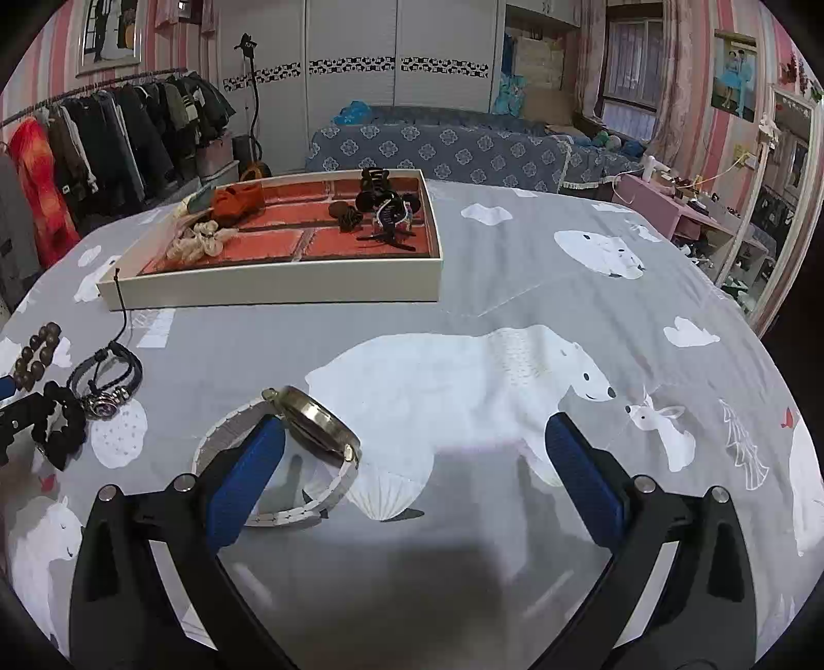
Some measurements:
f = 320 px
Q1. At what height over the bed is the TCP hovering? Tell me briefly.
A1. The drop is 0.025 m.

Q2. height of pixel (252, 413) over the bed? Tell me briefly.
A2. It's 0.023 m up.

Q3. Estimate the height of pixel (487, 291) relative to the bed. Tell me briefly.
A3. Its height is 0.000 m.

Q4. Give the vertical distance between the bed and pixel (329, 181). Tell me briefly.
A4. Its height is 0.019 m.

